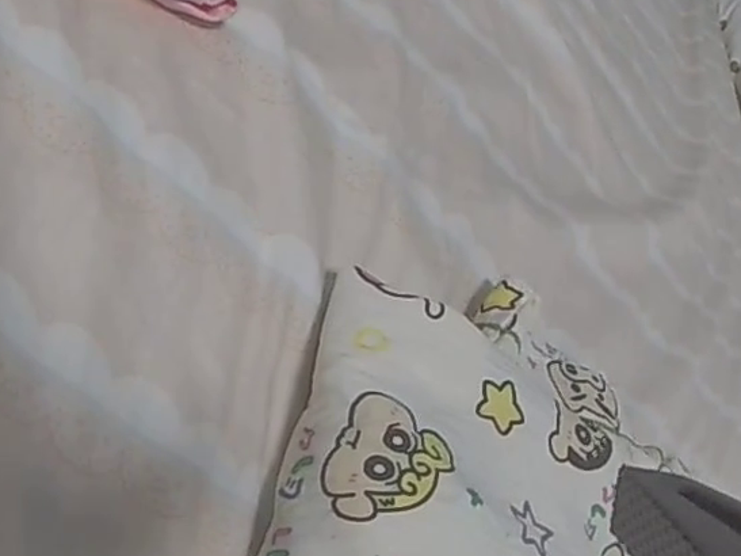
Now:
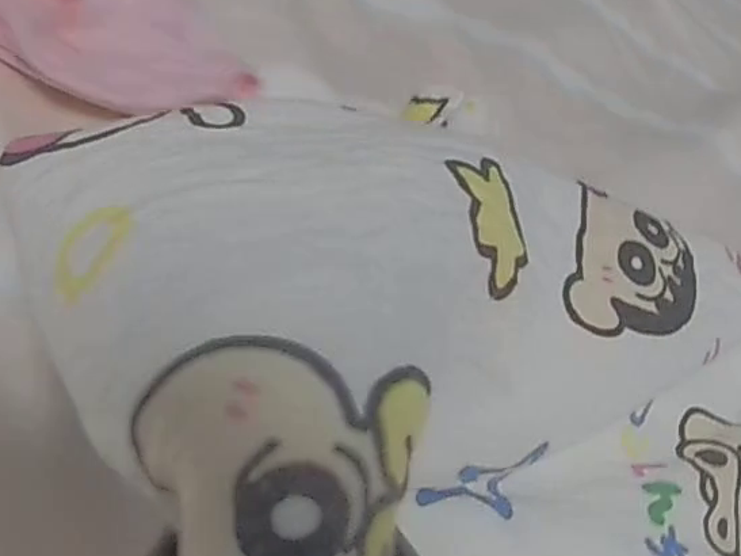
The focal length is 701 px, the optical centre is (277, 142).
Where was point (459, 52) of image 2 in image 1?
[392, 63]
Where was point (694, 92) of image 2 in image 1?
[576, 189]
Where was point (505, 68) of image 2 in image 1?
[422, 91]
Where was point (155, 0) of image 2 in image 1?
out of view
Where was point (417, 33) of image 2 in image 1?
[367, 35]
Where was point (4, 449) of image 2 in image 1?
out of view
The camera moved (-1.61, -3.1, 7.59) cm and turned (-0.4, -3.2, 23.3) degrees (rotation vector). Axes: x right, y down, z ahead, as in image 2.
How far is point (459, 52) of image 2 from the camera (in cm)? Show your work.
Same point in image 1: (392, 63)
Lens distortion: small
Corrected for the turn = (392, 63) rotated by (0.4, 3.2, -23.3) degrees = (389, 10)
Disparity in x = 389 − 459 = -70 px
Pixels from centre = 389 − 277 = 112 px
Depth = (focal length × move right − pixels from centre × move ahead) ÷ disparity = (701 × (-1.61) − 112 × 7.59) ÷ (-70) = (-1128.61 − 850.08) ÷ (-70) = -1978.69 ÷ (-70) = 28.3 cm
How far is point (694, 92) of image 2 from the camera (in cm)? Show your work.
Same point in image 1: (576, 189)
Lens distortion: too large to triangulate
Depth by eye ≈ 36.8 cm
